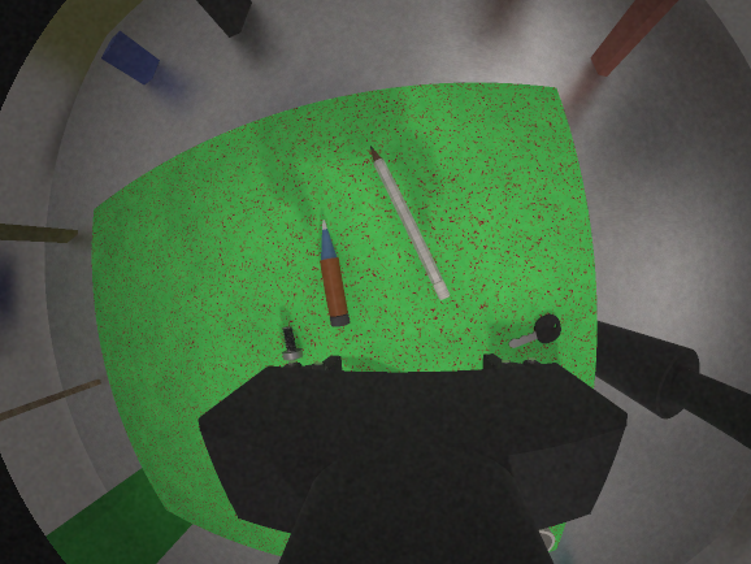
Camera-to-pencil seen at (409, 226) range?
220 millimeters.
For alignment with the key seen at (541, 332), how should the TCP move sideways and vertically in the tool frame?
Right by 113 millimeters and up by 1 millimeter.
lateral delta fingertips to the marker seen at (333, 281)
Left by 63 millimeters.
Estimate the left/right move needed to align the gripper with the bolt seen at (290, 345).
Left by 107 millimeters.
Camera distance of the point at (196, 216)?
236 millimeters.
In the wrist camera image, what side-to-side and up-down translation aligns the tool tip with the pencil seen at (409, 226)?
Left by 2 millimeters and up by 89 millimeters.
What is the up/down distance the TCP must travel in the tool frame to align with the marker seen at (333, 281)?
Up by 46 millimeters.
